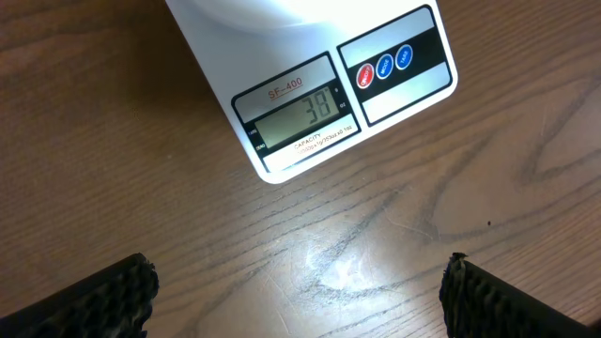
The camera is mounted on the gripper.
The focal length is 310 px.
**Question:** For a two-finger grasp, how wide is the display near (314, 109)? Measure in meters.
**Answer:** Approx. 0.017 m

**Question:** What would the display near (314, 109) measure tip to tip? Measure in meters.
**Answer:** Approx. 0.050 m

